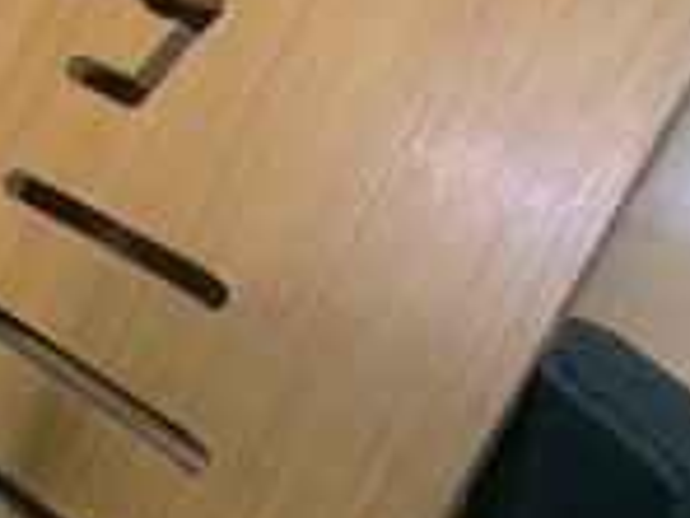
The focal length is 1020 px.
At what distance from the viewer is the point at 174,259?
100 mm

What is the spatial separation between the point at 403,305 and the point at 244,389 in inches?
0.64

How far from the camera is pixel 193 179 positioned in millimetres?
98

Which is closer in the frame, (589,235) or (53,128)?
(589,235)

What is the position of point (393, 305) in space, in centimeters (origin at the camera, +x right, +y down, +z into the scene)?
(0.4, 0.4, 8.8)

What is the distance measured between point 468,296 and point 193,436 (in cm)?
2.8

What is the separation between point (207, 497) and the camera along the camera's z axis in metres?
0.091

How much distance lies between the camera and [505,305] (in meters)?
0.085

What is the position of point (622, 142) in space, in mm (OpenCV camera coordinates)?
(21, -9, 86)

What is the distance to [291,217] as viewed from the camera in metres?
0.093

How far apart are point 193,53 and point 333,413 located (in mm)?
38

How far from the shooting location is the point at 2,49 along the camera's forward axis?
0.366 ft

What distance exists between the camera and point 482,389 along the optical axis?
8.5 cm

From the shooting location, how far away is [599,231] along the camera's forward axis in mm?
84

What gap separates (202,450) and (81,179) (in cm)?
3.1
